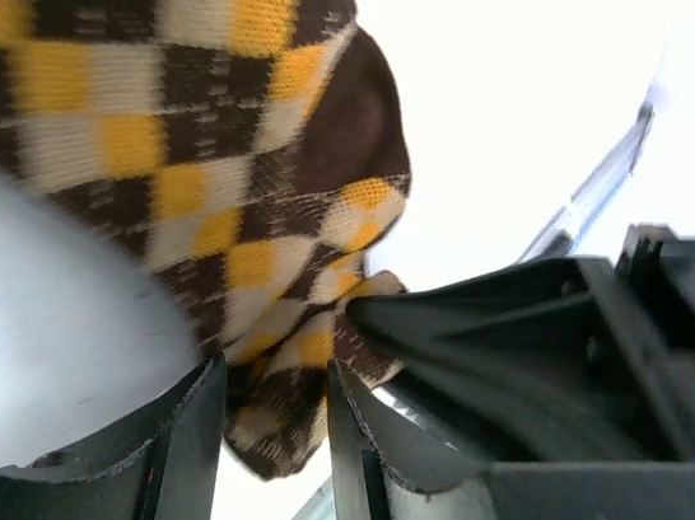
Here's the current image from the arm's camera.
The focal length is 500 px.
Left or right: which way must the jaws travel to line up with the checkered fabric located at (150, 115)?
left
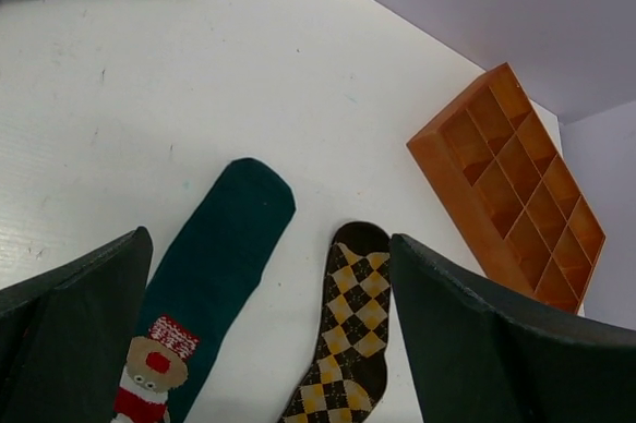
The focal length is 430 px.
Left or right: which way must the jaws travel to line up with the sock located at (342, 388)?
right
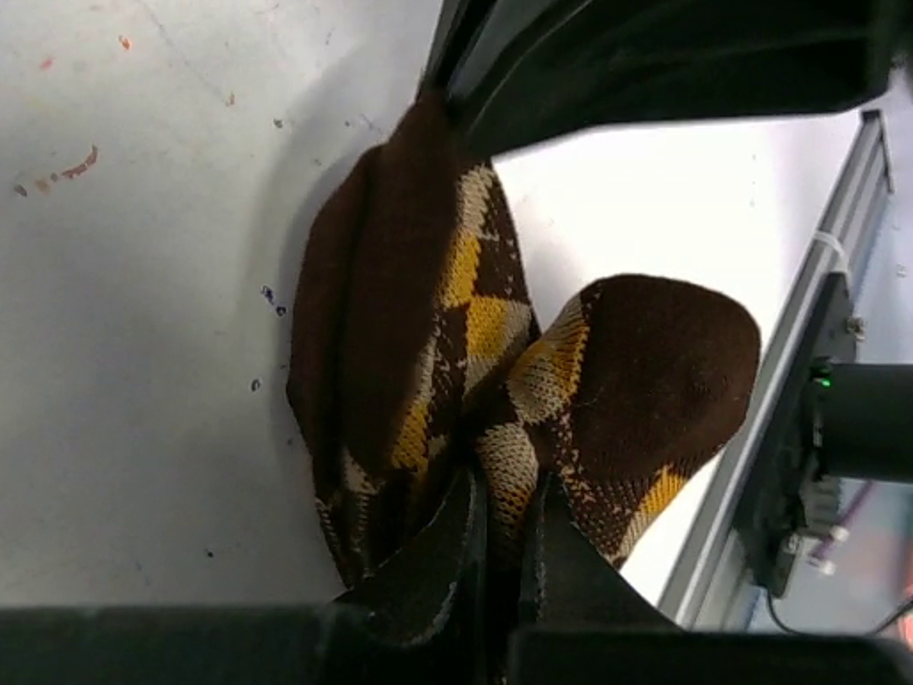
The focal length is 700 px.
Left or right: which way must the jaws travel to line up with the brown-and-yellow checkered sock located at (412, 313)?
left
